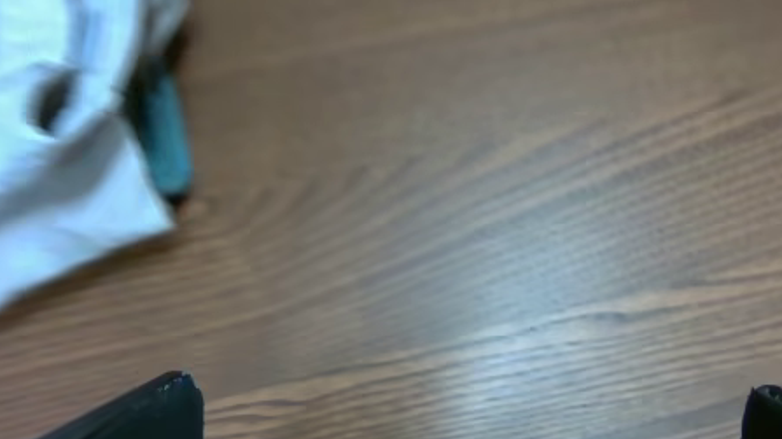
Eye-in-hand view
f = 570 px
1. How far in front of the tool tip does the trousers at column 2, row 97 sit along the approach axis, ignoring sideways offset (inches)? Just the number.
7.2
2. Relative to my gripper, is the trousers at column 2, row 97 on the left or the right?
left
